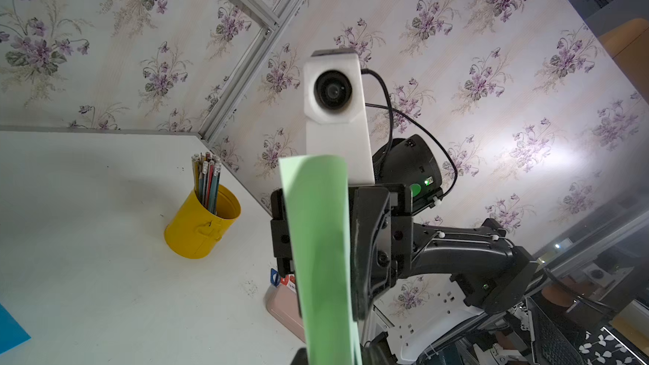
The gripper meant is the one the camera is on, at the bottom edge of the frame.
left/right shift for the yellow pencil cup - Left: 26.4 centimetres
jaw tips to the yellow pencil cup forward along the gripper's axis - 33.0 centimetres
